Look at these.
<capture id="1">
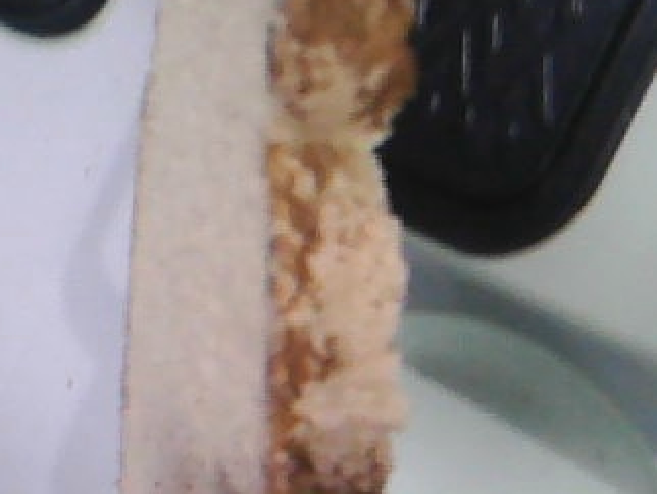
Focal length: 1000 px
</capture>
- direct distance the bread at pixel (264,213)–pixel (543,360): 18.9 centimetres
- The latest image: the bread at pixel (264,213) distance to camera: 10.1 centimetres
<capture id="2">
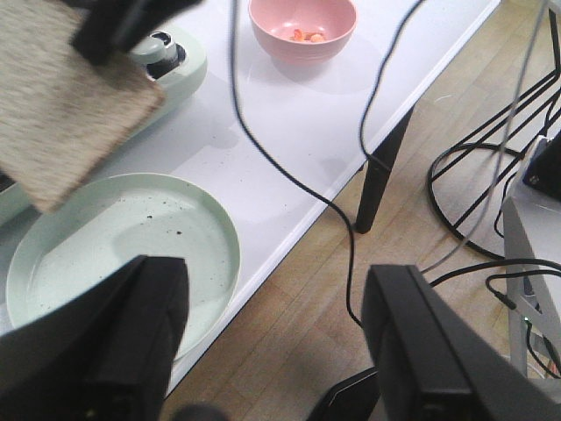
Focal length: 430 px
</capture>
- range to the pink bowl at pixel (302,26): 57.7 centimetres
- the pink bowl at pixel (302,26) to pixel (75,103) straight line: 39.3 centimetres
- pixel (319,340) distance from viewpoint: 114.1 centimetres
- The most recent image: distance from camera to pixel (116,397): 7.4 centimetres
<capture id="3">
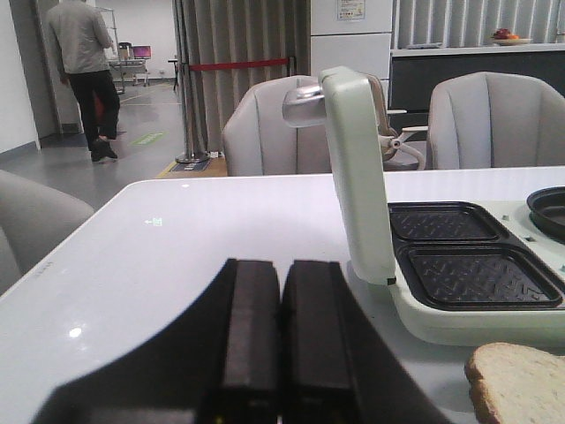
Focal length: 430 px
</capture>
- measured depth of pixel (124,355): 7.4 centimetres
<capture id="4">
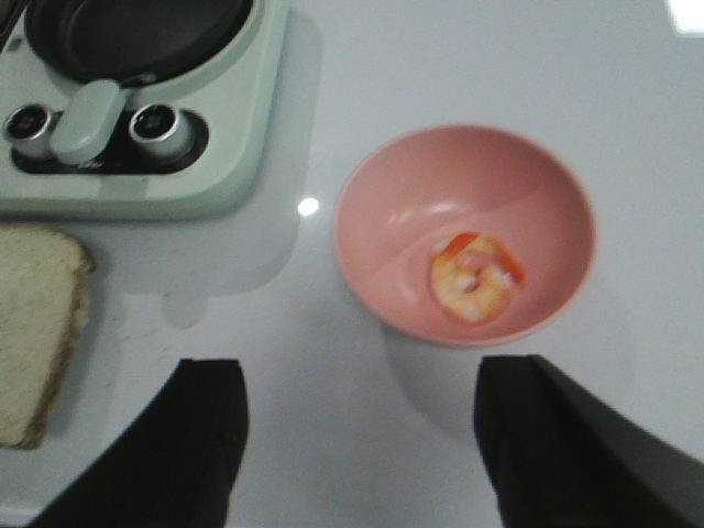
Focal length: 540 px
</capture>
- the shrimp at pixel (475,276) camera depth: 31.2 centimetres
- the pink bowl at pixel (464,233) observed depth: 32.1 centimetres
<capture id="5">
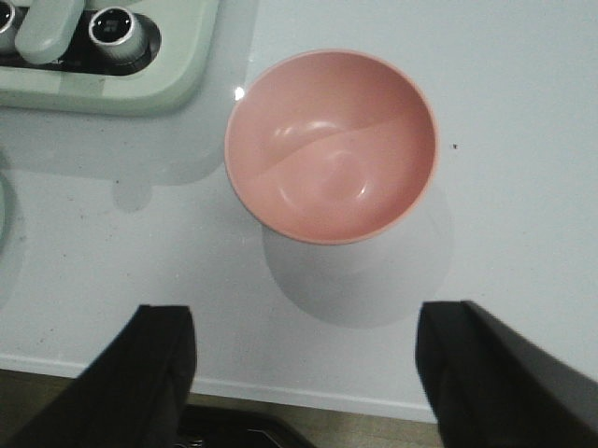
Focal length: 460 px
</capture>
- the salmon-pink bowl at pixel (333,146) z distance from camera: 33.8 centimetres
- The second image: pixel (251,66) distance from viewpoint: 55.1 centimetres
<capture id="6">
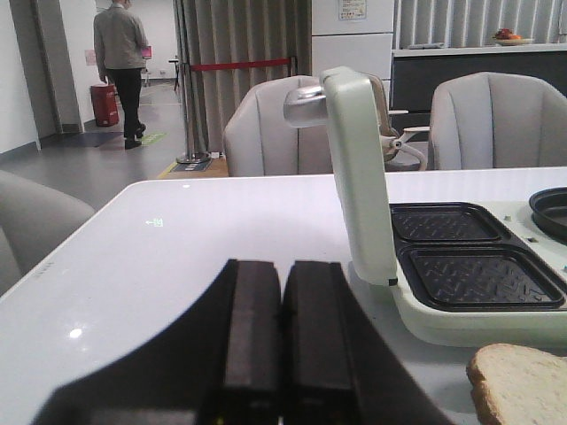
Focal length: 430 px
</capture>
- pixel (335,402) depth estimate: 7.1 centimetres
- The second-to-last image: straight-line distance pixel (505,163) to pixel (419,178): 9.2 centimetres
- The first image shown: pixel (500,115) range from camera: 25.1 centimetres
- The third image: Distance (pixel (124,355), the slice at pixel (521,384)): 31.3 centimetres
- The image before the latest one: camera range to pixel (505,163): 33.8 centimetres
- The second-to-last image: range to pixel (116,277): 33.6 centimetres
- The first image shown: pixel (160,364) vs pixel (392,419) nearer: pixel (392,419)
